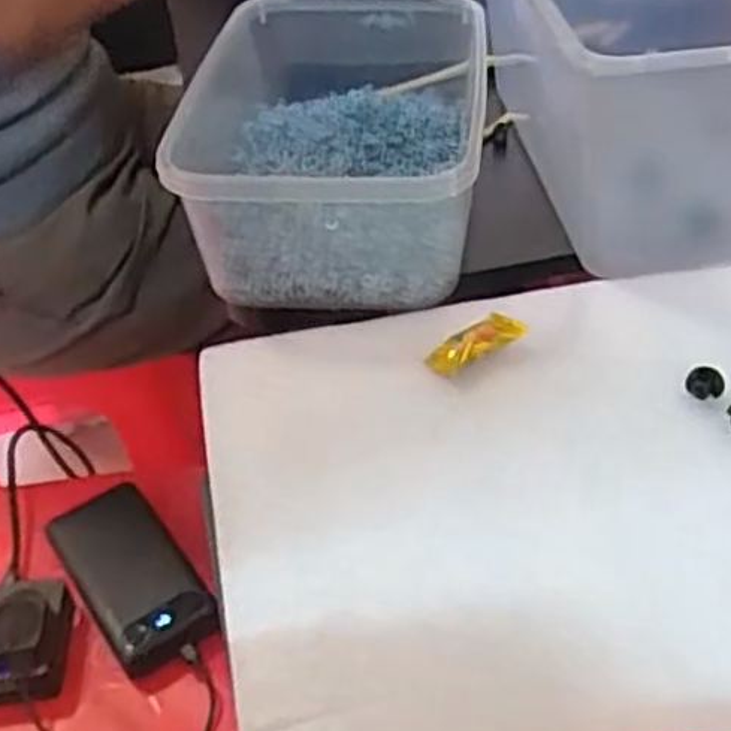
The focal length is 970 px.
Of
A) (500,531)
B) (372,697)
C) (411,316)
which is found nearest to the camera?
(372,697)

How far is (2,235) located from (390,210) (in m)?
0.416

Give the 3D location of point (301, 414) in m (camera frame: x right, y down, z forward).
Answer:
(-0.029, 0.023, 0.463)

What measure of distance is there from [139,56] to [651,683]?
774 millimetres

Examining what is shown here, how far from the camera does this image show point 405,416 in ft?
1.500

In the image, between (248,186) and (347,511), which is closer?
(347,511)

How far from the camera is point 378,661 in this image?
1.202 feet

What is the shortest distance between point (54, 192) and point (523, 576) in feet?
1.942

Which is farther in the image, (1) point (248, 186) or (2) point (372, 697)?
(1) point (248, 186)

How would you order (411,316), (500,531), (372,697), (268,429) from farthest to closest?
1. (411,316)
2. (268,429)
3. (500,531)
4. (372,697)

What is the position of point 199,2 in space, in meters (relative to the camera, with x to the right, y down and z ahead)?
(-0.151, -0.335, 0.898)

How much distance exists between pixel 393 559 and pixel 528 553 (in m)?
0.055

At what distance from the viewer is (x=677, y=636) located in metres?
0.361

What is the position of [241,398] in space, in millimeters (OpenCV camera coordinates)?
(-58, 15, 472)

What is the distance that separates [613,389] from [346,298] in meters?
0.152

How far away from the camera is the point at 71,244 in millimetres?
840

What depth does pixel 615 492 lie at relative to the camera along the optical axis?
405mm

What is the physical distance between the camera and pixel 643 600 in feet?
1.218

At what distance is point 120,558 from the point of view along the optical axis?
0.732 metres

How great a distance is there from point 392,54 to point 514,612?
481 millimetres

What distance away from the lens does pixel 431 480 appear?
1.402 feet

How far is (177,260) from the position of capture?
2.900ft

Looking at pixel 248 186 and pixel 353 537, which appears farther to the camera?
pixel 248 186
